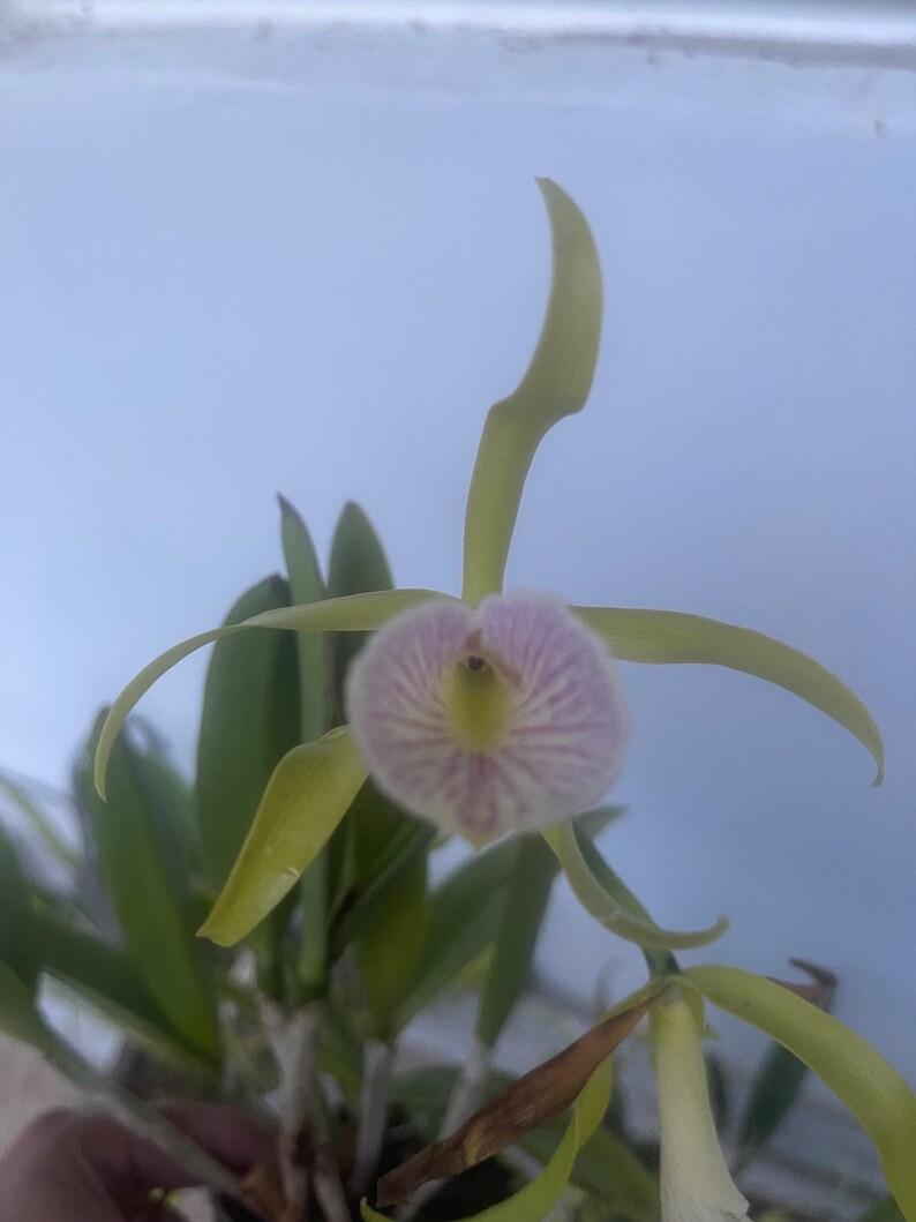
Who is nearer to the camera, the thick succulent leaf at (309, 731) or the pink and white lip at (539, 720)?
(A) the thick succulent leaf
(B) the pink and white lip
B
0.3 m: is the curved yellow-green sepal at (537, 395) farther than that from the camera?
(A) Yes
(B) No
B
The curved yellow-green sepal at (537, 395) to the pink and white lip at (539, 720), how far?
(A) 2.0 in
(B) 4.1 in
A
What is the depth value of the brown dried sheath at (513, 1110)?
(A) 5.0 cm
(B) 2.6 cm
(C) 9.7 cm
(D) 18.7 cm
D
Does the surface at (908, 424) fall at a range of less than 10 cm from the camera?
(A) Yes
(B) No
B
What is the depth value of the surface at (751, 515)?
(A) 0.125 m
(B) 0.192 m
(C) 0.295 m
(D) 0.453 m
C
